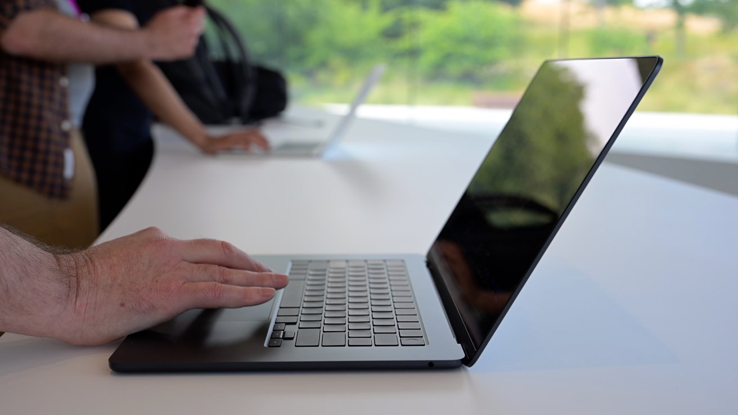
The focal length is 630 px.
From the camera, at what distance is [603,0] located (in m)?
5.29

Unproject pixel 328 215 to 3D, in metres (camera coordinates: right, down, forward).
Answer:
(-0.07, 0.01, 1.07)

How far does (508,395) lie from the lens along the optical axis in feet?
1.58

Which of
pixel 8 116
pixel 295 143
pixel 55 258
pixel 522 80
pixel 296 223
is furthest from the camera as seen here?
pixel 522 80

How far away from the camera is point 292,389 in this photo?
0.49m

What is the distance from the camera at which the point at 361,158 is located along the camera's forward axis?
166 centimetres

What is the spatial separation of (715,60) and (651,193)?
4416 mm

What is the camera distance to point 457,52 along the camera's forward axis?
21.4 feet

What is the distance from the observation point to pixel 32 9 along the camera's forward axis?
1420mm

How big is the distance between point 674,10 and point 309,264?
5.19m

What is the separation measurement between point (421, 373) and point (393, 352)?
28mm

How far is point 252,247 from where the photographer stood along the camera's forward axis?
89 centimetres

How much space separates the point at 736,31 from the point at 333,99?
395 cm

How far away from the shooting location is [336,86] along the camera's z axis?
6.99 m

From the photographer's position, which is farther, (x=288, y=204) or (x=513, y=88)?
(x=513, y=88)

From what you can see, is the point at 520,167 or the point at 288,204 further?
the point at 288,204

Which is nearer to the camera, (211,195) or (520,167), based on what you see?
(520,167)

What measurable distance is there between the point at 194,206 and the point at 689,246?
2.63 feet

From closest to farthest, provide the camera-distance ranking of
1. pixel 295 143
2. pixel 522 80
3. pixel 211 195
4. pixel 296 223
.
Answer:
pixel 296 223 → pixel 211 195 → pixel 295 143 → pixel 522 80

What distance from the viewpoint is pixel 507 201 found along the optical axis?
0.65 m

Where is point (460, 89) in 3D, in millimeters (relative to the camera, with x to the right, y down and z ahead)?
(967, -1245, 6594)

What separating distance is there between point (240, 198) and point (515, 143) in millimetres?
638

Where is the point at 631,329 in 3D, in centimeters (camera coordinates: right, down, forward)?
(25, 12, 60)
